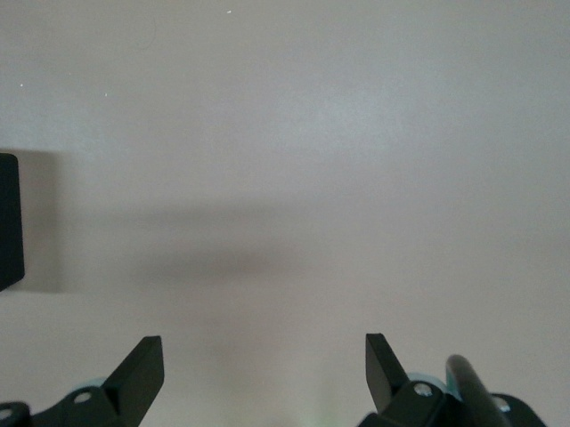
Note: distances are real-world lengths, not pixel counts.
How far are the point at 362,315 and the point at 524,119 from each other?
428 mm

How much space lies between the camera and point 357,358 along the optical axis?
633 millimetres

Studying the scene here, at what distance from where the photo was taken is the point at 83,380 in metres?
0.64

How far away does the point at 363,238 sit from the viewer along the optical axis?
597mm

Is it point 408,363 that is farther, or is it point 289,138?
point 408,363

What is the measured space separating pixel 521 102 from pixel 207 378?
0.73 metres

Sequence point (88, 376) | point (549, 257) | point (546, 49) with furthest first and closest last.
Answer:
1. point (88, 376)
2. point (549, 257)
3. point (546, 49)

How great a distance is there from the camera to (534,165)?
1.882 ft

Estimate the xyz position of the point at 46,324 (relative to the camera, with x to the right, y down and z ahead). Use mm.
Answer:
(-442, 201, 627)

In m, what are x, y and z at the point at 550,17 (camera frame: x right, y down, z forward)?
(0.413, -0.310, 0.537)

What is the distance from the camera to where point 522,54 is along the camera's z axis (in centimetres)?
54.6

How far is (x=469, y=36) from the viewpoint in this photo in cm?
54.2

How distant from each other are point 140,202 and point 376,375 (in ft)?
1.79

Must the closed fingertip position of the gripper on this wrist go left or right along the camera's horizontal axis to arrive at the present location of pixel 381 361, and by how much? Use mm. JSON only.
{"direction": "right", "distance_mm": 45}

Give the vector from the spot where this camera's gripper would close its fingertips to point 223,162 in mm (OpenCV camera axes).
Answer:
(-95, -148, 414)

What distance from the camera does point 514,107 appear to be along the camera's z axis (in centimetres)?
55.9

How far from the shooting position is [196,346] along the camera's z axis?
0.63m

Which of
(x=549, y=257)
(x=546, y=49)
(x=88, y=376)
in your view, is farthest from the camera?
(x=88, y=376)

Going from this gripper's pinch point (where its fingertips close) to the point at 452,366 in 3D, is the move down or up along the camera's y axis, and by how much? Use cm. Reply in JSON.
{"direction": "down", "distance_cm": 5.2}

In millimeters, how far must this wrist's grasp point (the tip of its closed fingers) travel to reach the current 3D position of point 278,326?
482

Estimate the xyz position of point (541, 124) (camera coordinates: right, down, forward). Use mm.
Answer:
(419, -149, 563)

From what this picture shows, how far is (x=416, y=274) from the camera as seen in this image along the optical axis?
60.6cm

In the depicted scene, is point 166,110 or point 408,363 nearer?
point 166,110

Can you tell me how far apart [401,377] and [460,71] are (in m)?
0.58

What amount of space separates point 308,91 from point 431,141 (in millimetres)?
220

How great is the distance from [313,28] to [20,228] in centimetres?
59.7
